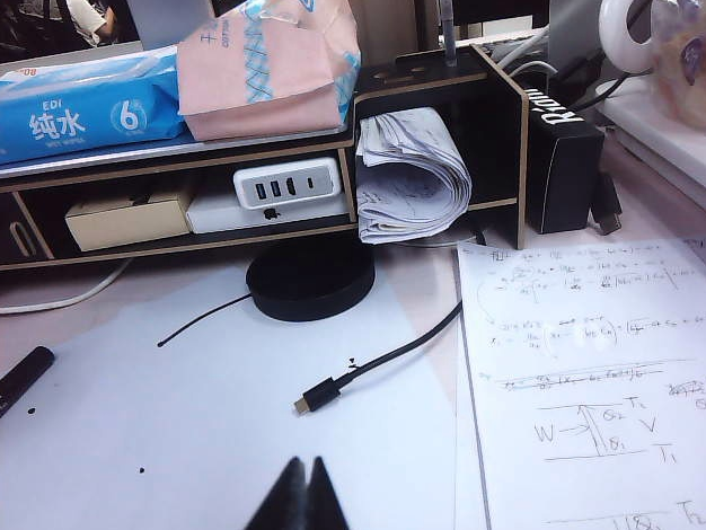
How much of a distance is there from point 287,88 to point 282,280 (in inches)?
5.34

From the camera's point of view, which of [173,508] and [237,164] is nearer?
[173,508]

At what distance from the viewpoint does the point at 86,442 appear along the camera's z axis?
0.300m

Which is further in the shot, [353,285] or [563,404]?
[353,285]

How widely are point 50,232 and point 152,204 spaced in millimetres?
86

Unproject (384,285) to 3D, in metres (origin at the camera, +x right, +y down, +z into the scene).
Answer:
(0.024, 0.016, 0.389)

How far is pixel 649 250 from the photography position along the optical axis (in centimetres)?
37.7

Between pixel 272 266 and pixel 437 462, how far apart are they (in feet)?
0.678

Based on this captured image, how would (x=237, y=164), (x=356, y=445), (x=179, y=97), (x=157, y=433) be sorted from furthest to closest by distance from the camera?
(x=237, y=164), (x=179, y=97), (x=157, y=433), (x=356, y=445)

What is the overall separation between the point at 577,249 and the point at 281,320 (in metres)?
0.231

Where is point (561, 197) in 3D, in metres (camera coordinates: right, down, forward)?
(0.161, -0.052, 0.397)

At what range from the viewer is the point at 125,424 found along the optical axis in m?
0.307

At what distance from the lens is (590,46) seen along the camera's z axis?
1.795 ft

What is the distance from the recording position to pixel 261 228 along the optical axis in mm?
407

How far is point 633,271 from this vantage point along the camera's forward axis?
359 mm

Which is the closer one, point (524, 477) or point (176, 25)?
point (524, 477)

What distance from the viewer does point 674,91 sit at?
400 millimetres

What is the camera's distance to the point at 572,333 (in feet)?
1.034

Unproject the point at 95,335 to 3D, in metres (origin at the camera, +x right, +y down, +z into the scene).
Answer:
(-0.194, 0.053, 0.389)

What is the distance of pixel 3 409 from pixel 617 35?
1.774ft

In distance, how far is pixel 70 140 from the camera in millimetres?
367

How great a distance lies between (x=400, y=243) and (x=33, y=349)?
0.295m

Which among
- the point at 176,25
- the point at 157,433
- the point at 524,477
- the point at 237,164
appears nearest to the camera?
the point at 524,477
